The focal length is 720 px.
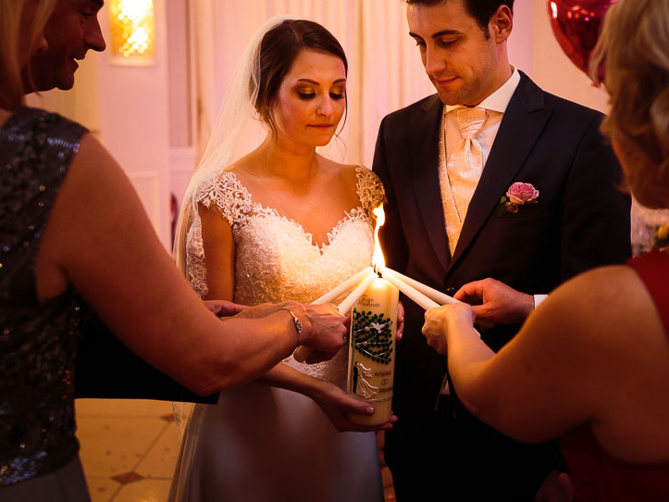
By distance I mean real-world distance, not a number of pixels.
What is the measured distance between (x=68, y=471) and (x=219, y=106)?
7018 mm

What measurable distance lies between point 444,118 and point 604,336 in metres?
1.67

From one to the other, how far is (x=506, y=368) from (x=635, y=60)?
548mm

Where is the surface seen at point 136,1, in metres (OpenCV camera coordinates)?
(-1.87, -2.35, 6.70)

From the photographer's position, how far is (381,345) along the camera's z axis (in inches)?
70.3

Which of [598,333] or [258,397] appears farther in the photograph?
[258,397]

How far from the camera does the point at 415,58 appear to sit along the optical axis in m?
9.28

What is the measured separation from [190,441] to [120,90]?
16.7 feet

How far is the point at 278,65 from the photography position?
8.69 ft

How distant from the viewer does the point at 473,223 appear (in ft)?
7.83

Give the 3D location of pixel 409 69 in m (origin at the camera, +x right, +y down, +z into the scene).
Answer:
(0.97, -2.36, 9.30)

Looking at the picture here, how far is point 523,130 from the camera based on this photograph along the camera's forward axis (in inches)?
95.3

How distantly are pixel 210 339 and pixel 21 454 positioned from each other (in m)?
0.38

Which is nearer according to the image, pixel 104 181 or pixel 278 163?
pixel 104 181

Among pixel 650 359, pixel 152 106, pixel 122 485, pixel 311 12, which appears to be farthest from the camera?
pixel 311 12

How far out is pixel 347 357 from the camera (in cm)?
261

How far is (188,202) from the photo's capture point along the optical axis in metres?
2.55

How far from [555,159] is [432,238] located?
0.47 m

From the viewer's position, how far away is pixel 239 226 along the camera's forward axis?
2506mm

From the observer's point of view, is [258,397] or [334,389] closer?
[334,389]

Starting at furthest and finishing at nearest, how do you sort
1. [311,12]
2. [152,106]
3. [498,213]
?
[311,12] > [152,106] > [498,213]

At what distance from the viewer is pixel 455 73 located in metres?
2.54

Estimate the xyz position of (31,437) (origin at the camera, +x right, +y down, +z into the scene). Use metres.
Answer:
(-0.52, 0.32, 1.24)
